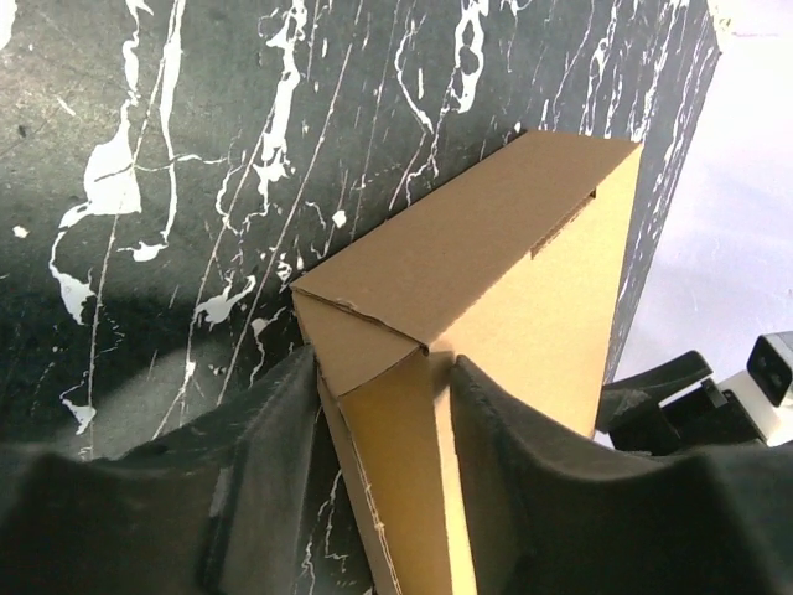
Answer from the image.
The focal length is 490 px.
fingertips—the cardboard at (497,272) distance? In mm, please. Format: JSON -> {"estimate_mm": 50}
